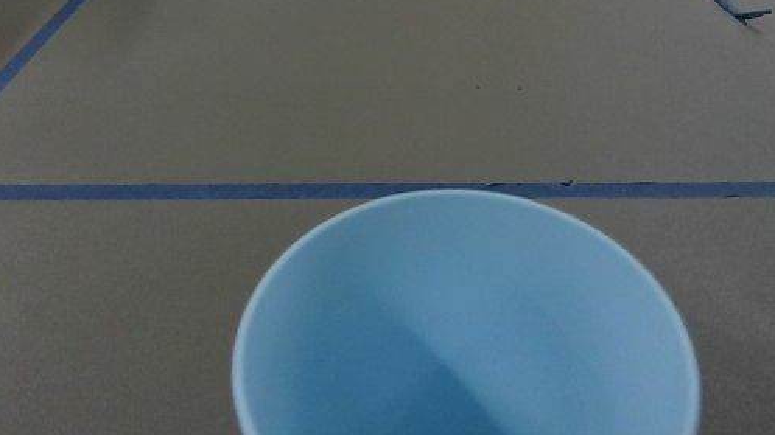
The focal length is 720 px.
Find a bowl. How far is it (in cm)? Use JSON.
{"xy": [444, 337], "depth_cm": 17.0}
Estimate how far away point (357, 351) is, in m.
0.162
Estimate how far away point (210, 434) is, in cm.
20.1
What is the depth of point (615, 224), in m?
0.276
